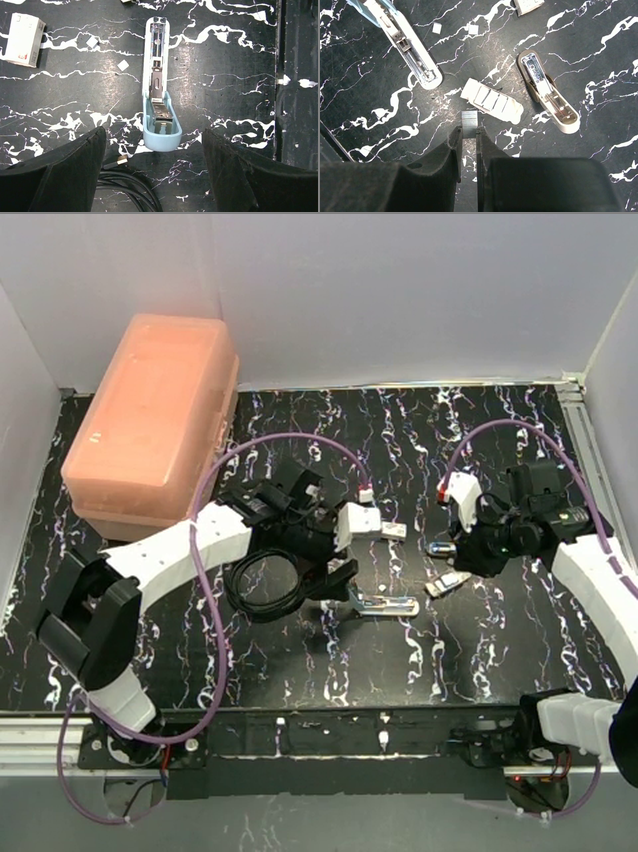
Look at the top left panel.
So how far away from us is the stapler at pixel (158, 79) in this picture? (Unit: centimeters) ~21.0 cm
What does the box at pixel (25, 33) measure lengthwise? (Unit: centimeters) ~5.6 cm
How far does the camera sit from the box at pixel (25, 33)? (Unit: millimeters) ~210 mm
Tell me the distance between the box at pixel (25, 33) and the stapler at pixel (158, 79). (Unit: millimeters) ~157 mm
